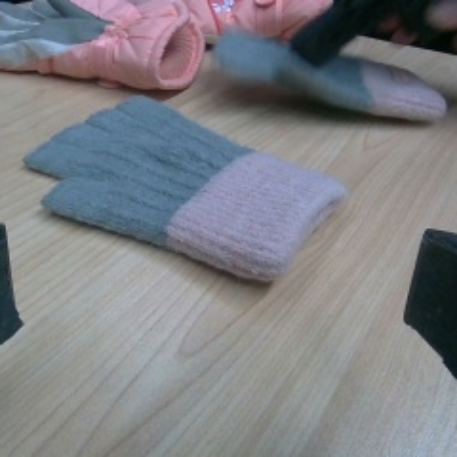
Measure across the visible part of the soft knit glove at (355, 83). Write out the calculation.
Actual size ≈ 16.1 cm
Endpoints: (216, 53), (445, 104)
Apparent size = √((445 − 216)² + (104 − 53)²) = 235 px
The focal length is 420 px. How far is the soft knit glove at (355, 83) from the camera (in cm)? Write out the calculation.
Depth = focal length × actual size / apparent size = 420 × 16.1 / 235 = 28.8 cm
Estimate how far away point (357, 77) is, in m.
0.28
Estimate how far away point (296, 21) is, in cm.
36.7
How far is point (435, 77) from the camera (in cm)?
35.4
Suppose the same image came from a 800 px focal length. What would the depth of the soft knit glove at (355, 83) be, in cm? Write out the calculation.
Depth = focal length × actual size / apparent size = 800 × 16.1 / 235 = 54.8 cm
